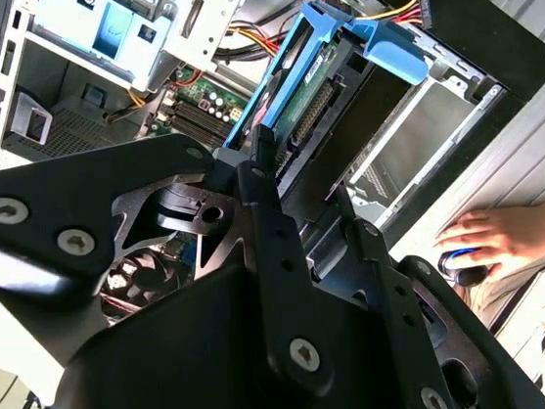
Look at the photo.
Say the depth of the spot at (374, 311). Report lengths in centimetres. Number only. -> 9.2
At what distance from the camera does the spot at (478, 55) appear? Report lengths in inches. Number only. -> 10.5
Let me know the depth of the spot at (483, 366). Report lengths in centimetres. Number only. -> 9.5
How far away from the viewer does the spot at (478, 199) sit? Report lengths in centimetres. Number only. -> 53.6
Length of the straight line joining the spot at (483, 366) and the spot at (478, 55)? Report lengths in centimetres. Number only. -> 24.1
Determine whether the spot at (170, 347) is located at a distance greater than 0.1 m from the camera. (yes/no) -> no
